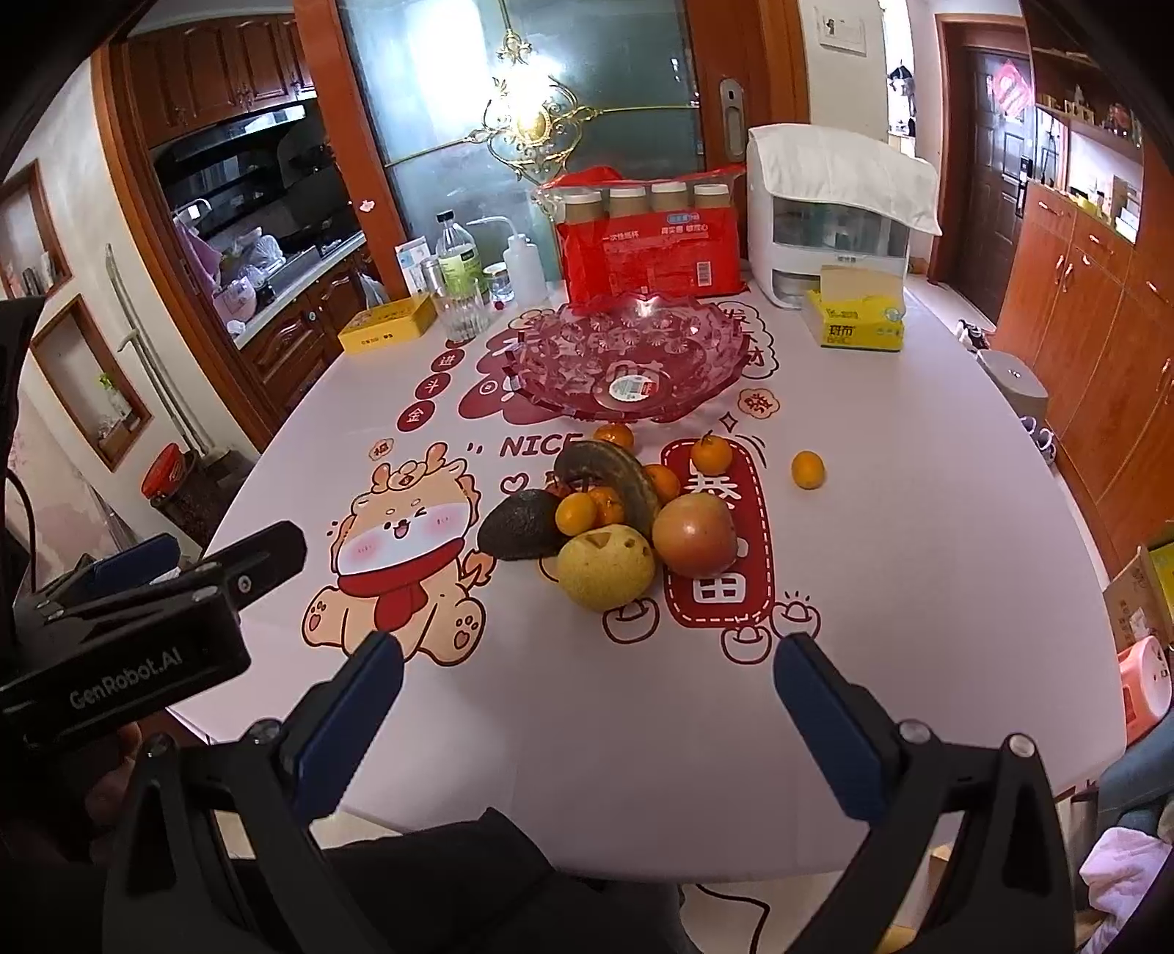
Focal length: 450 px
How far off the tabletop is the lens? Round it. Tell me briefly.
The lens's height over the tabletop is 0.32 m.
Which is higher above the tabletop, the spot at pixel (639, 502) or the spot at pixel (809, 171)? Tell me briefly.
The one that's higher is the spot at pixel (809, 171).
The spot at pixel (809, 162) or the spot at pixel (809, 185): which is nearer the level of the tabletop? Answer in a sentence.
Of the spot at pixel (809, 162) and the spot at pixel (809, 185), the spot at pixel (809, 185) is lower.
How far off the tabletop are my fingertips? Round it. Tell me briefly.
The tool tip's height over the tabletop is 0.20 m.
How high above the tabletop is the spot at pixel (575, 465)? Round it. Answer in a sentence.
Relative to the tabletop, the height of the spot at pixel (575, 465) is 0.04 m.
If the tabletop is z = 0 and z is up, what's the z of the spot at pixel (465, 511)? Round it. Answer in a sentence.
Measured up from the tabletop, the spot at pixel (465, 511) is at 0.00 m.
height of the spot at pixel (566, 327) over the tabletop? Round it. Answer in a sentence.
Measured up from the tabletop, the spot at pixel (566, 327) is at 0.05 m.
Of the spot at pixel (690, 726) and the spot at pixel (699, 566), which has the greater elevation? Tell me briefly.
The one that's higher is the spot at pixel (699, 566).
